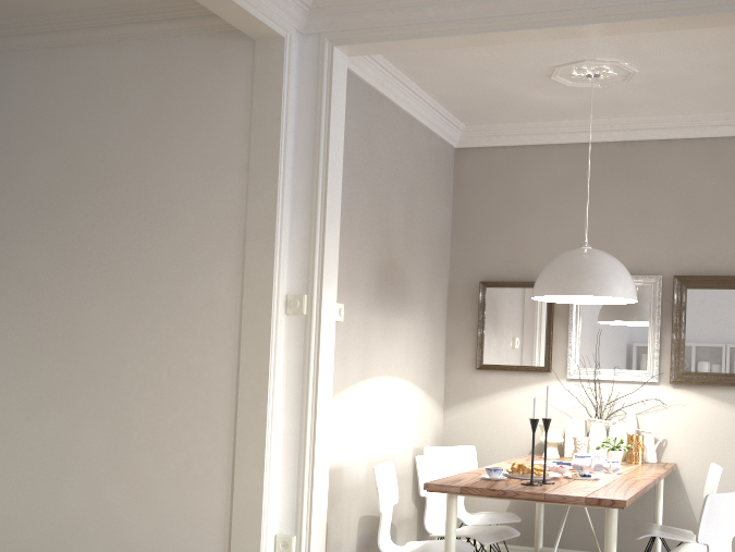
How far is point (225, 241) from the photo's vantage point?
4.23m

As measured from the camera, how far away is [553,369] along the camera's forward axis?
586cm

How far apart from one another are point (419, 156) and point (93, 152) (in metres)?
1.93

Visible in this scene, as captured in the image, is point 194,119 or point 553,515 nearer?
point 194,119

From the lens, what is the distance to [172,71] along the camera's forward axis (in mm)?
4435

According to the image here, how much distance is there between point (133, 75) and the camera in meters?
4.52

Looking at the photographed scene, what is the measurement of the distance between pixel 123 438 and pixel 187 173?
3.97 ft

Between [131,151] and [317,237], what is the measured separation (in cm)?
98

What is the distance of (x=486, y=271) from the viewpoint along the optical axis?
240 inches

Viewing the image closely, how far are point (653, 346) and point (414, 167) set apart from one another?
1760 mm

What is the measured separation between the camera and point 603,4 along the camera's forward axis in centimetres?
380

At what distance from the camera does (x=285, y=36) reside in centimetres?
421

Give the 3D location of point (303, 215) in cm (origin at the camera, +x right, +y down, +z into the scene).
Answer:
(-28, -26, 424)

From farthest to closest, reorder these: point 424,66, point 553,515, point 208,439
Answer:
point 553,515, point 424,66, point 208,439

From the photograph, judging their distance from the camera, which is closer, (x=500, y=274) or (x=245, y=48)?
(x=245, y=48)

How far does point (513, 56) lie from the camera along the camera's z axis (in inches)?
189

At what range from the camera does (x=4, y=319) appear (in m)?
4.67

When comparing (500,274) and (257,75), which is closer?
(257,75)

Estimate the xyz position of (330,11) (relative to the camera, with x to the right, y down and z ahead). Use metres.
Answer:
(-0.15, -1.13, 4.24)

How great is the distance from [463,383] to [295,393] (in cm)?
213

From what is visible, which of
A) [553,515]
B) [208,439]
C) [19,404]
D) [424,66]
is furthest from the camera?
[553,515]

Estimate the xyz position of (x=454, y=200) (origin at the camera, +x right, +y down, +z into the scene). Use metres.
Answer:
(0.56, -0.48, 6.24)

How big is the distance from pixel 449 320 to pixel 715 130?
1.97m
